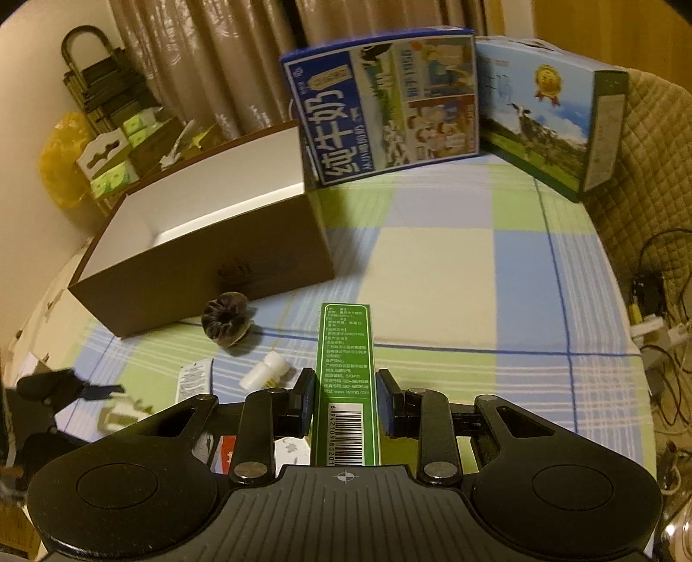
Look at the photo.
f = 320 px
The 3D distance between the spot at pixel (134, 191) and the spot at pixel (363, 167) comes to 40.8 centimetres.
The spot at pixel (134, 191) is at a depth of 46.9 centimetres.
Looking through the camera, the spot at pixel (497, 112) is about 41.4 centimetres away.
